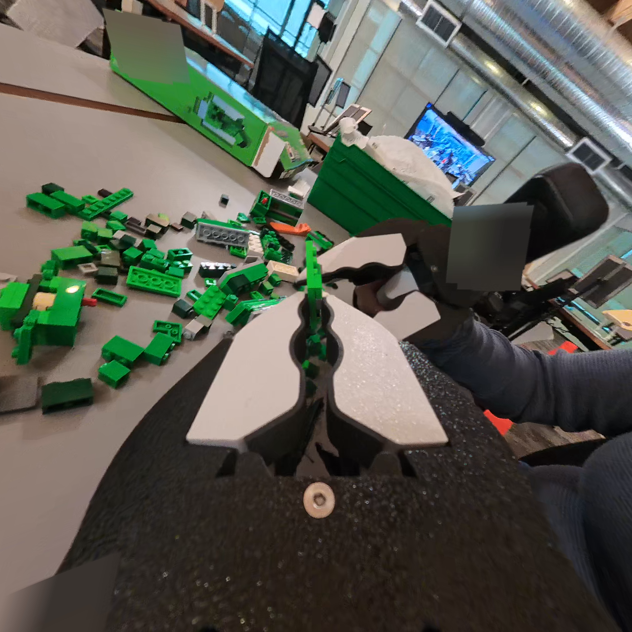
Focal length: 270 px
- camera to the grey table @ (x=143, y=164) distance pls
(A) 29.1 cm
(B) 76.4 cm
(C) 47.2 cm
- (A) 29.1 cm
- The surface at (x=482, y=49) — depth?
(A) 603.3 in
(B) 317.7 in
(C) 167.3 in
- (C) 167.3 in
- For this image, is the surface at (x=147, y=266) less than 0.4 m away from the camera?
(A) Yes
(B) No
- (A) Yes
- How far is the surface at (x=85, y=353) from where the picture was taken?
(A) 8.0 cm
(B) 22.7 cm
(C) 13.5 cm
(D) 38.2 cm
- (C) 13.5 cm
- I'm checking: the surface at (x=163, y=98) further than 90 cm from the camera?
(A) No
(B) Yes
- (A) No
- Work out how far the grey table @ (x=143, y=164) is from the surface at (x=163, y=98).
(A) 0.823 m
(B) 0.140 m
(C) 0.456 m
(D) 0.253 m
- (D) 0.253 m
